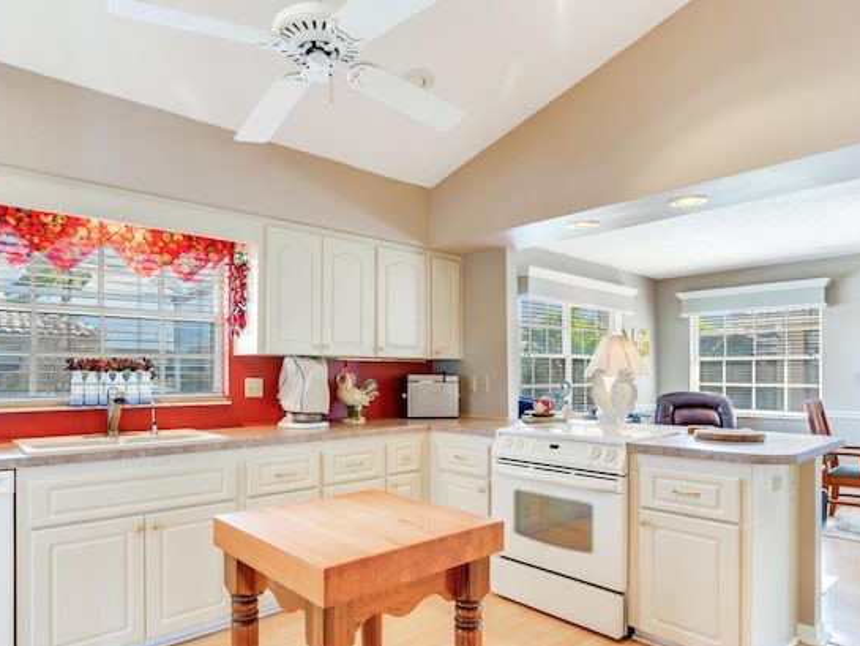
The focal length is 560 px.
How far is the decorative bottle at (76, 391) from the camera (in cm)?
279.5
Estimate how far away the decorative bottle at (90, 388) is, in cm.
282.0
